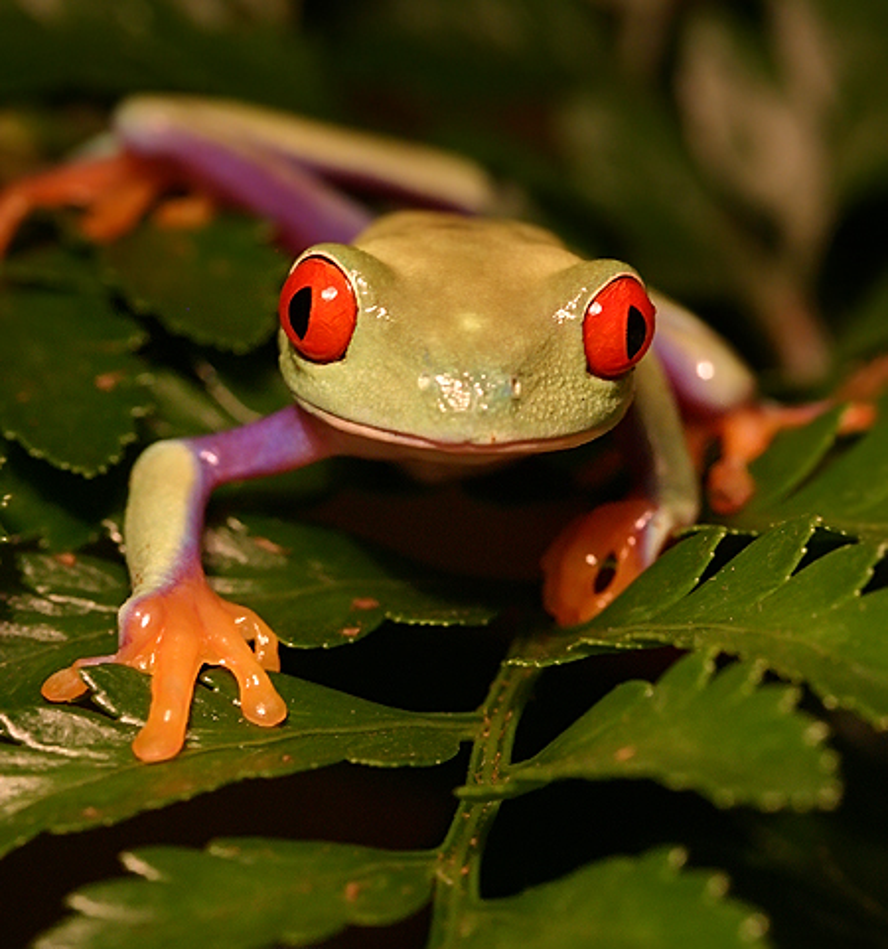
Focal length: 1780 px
Input: Give me the depth of the green leaf seen at (247, 896). Answer in centimeters.
Output: ~8.9cm
